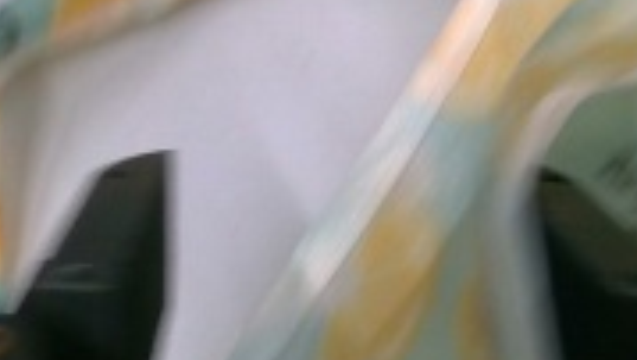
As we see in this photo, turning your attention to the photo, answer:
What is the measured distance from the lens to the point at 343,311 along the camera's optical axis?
146mm

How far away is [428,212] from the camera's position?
0.16 metres

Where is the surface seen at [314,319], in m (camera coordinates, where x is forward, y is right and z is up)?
(0.144, -0.001, -0.026)

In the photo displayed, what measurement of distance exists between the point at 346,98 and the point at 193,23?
42 mm

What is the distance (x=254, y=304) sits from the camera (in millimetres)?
143

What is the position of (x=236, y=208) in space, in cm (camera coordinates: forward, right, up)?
(15.9, -1.7, -0.6)

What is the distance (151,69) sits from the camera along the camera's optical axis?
0.18 metres

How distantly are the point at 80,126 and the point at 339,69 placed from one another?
0.197 ft

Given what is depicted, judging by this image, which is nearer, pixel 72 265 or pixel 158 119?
pixel 72 265

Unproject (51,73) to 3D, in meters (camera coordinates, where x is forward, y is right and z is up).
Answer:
(0.179, -0.064, 0.025)

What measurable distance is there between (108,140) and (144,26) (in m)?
0.03

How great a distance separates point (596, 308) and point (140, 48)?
127mm

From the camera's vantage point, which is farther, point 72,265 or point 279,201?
point 279,201

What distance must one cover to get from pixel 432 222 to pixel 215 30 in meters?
0.07

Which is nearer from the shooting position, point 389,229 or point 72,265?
point 72,265

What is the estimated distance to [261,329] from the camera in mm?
141

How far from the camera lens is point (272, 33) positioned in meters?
0.18

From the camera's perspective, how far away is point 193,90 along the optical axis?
0.17 metres

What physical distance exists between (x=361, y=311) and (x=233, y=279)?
25 millimetres

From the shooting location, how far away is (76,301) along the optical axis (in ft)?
0.25

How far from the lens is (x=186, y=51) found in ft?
0.59
